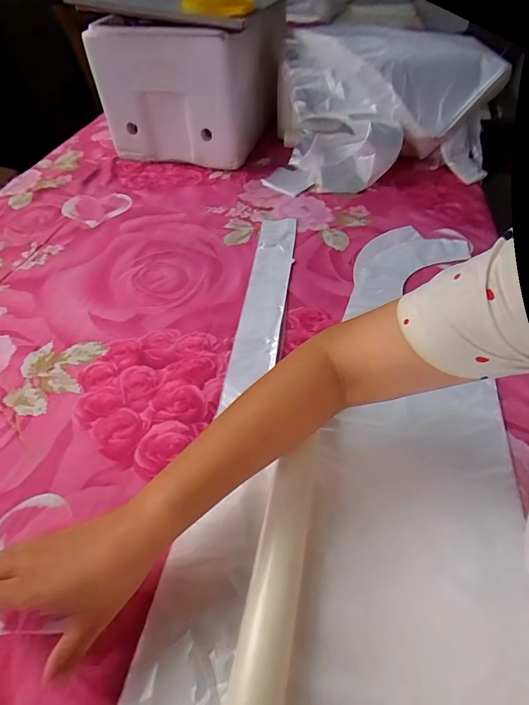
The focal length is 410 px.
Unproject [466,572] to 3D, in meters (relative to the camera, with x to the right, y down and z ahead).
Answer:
(0.172, 0.188, 0.347)

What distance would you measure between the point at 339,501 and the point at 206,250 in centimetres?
44.0

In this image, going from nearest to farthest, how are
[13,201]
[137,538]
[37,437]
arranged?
1. [137,538]
2. [37,437]
3. [13,201]

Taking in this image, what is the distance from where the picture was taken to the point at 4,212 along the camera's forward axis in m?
0.736

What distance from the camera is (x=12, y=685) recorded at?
0.300 m

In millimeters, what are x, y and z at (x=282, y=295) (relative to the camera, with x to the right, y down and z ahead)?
(27, -83, 590)

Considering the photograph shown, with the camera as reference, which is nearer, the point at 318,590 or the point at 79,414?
the point at 318,590

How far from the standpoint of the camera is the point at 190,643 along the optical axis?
314 millimetres

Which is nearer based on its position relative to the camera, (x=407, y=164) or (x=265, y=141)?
(x=407, y=164)

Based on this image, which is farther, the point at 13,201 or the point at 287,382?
the point at 13,201

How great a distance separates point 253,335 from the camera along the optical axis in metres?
0.534

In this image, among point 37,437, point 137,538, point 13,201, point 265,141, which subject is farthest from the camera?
point 265,141

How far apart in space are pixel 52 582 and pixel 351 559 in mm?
234

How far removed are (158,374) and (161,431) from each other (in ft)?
0.270

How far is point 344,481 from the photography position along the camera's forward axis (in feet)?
1.316

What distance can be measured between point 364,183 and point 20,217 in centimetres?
64.0

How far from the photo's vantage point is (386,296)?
1.904 feet

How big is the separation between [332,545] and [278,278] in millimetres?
381

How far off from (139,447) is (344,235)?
479 millimetres

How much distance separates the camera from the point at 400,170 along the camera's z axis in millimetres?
820

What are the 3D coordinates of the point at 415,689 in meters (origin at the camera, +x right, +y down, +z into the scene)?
(0.109, 0.244, 0.294)

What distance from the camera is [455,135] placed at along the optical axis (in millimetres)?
815

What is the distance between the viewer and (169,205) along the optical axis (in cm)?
76.1
